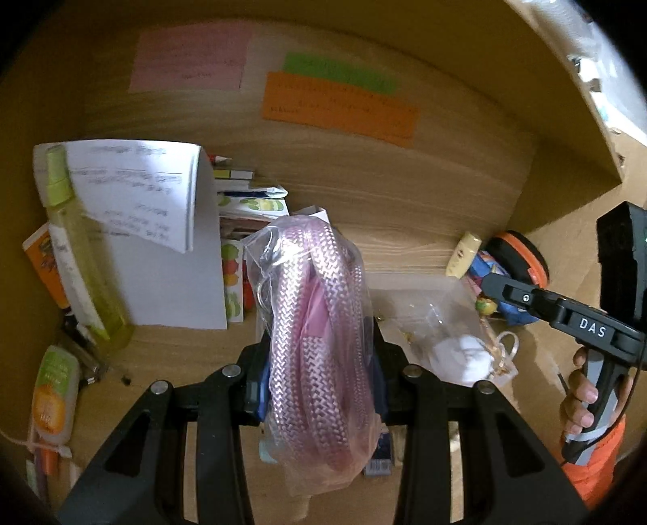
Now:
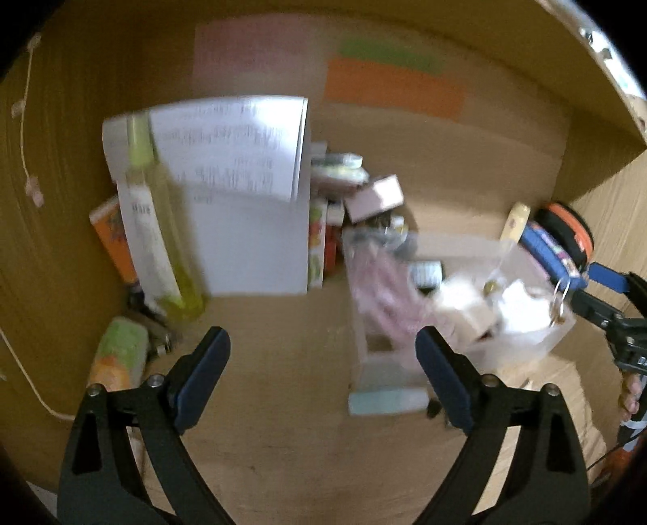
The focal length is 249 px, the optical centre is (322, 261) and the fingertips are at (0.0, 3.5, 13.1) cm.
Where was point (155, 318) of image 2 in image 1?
[86, 346]
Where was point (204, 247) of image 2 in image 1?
[125, 280]
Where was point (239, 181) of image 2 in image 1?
[140, 227]
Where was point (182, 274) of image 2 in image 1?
[104, 308]
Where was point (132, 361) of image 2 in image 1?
[65, 391]
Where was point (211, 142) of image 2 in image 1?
[114, 184]
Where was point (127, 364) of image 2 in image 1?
[61, 394]
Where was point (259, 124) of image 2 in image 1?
[153, 170]
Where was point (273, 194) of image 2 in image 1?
[169, 244]
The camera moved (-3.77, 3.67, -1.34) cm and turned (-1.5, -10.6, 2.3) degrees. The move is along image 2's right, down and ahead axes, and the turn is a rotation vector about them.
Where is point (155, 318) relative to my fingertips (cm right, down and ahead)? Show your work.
Match in image 1: (86, 346)
Lens distortion: too large to triangulate
Estimated depth ≈ 23.5 cm
Right of the camera ≈ -19.5 cm
Down from the camera ≈ 6.6 cm
From the fingertips = (right, down, depth) - fingertips = (-19.5, 6.6, 23.5) - (0.0, 3.5, 13.1) = (-19.5, 3.1, 10.4) cm
Would closing now pinch that exact spot? no
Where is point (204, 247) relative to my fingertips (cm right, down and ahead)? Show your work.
Match in image 1: (125, 280)
Lens distortion: too large to triangulate
Estimated depth ≈ 24.7 cm
Right of the camera ≈ -12.8 cm
Down from the camera ≈ -1.5 cm
From the fingertips = (right, down, depth) - fingertips = (-12.8, -1.5, 24.7) - (0.0, 3.5, 13.1) = (-12.8, -5.0, 11.6) cm
Would closing now pinch that exact spot? no
